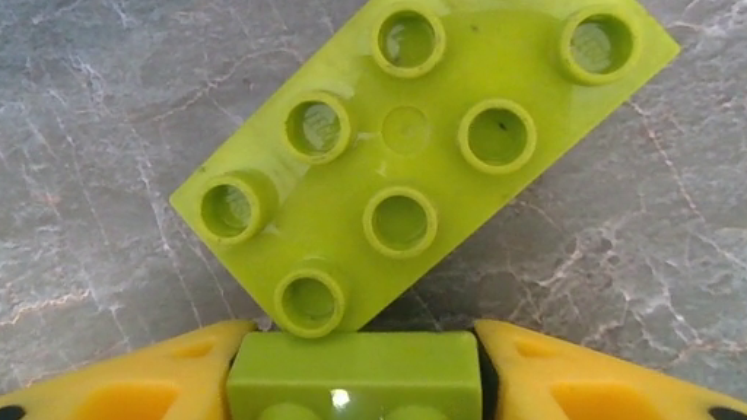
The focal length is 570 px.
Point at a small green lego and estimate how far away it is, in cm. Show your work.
Location: (358, 368)
Edge pixels: (229, 409), (482, 409)
Apparent span = 482 − 229 = 253 px
Physical span ≈ 3.2 cm
Depth = focal length × physical span ÷ apparent span = 570 × 3.2 ÷ 253 = 7.2 cm
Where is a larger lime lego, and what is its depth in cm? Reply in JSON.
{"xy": [423, 101], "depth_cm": 7.3}
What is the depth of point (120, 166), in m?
0.102
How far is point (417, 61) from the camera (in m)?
0.073
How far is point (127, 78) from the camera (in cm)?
10.1
